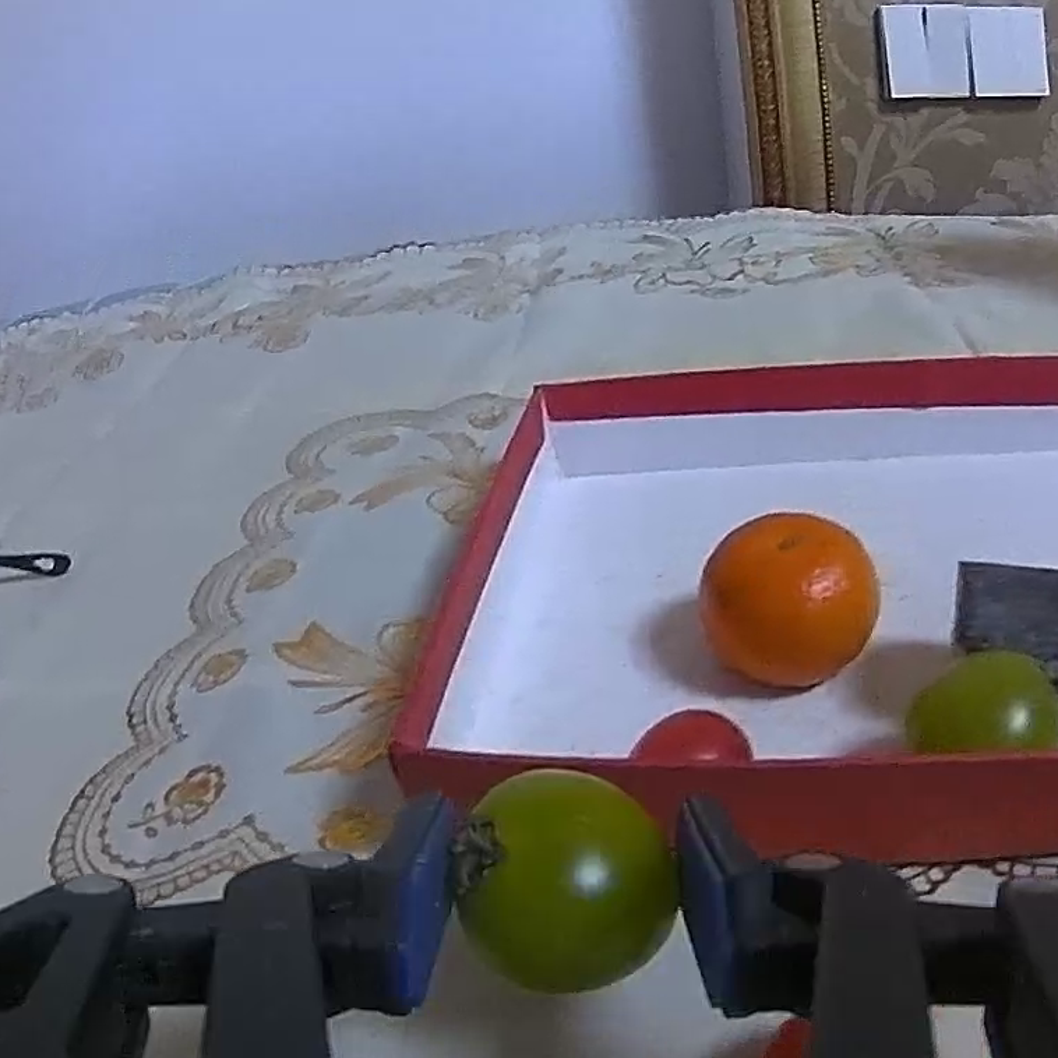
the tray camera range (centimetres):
28.4
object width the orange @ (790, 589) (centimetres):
4.3
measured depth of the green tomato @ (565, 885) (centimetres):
13.6
